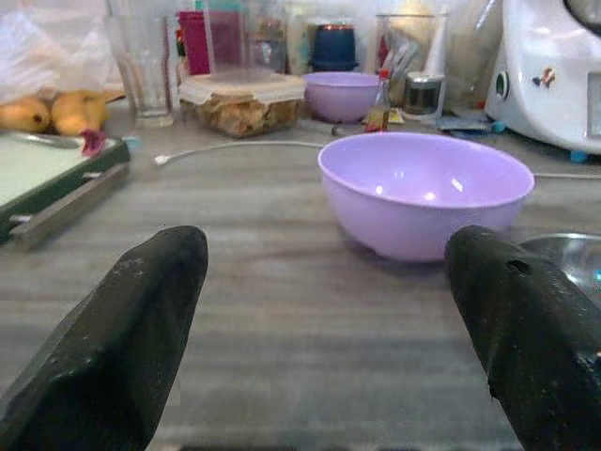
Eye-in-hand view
[INFO] camera-to-surface at (55, 26) distance: 480 mm
[INFO] the surface at (583, 114) → the surface at (223, 188) length: 417 mm
[INFO] the lilac bowl at (423, 193) range from camera: 304 mm
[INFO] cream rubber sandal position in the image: no cream rubber sandal in view
